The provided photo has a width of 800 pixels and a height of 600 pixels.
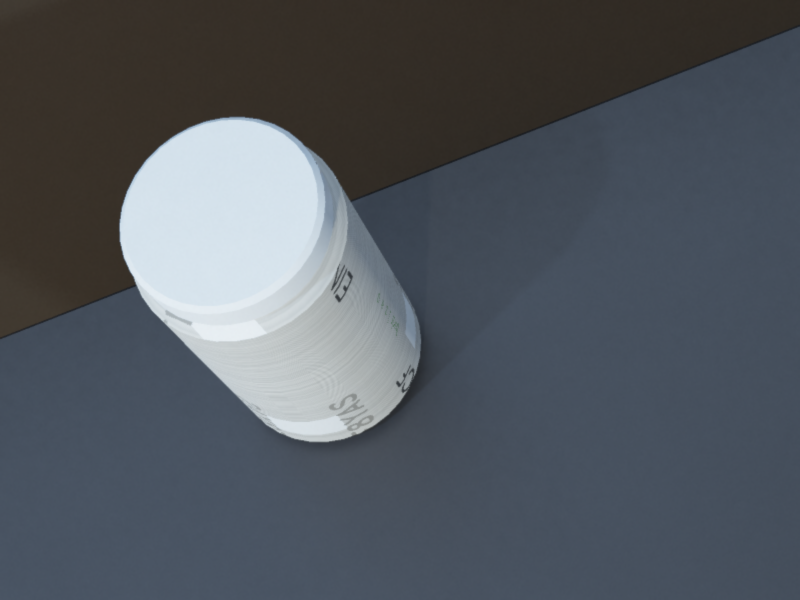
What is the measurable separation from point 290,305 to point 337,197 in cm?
4.2

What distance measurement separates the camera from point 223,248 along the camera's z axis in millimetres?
568

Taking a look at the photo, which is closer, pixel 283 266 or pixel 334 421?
pixel 283 266

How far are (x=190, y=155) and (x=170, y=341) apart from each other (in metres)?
0.158

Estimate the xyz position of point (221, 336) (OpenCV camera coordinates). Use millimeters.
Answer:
(-60, 12, 578)

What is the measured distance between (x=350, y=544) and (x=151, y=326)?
0.133 meters

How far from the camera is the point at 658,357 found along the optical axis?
67.4 centimetres

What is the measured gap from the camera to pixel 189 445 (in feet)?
2.314

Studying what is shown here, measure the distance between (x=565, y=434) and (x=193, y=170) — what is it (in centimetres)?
18.9

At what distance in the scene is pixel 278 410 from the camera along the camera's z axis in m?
0.651

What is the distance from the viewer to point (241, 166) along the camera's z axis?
57.8 centimetres

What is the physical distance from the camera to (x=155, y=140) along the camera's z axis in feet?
4.073

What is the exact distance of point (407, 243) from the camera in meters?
0.717

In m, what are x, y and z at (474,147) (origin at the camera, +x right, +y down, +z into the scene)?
(0.061, -0.125, 1.394)

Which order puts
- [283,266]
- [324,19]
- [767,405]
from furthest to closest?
[324,19]
[767,405]
[283,266]

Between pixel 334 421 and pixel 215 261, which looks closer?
pixel 215 261

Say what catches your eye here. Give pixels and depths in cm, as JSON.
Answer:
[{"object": "jar", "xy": [271, 278], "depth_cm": 56.0}]

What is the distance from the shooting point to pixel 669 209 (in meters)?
0.696
